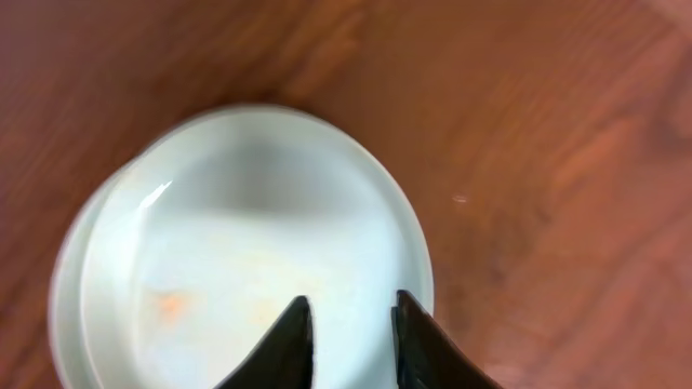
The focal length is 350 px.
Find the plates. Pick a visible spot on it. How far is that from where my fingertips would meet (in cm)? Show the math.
Where the fingertips would meet: at (342, 321), depth ~ 9.5 cm
Plates: at (249, 216), depth ~ 22.3 cm
Ahead = object depth - fingertip depth = 22.3 - 9.5 = 12.8 cm
Right of the fingertips ~ -5.9 cm
Down from the fingertips ~ -2.0 cm
Distance = sqrt(ahead**2 + right**2 + down**2) = sqrt(12.8**2 + (-5.9)**2 + (-2.0)**2) = 14.2 cm
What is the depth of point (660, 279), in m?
0.232
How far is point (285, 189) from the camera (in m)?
0.226
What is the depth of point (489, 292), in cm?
22.5
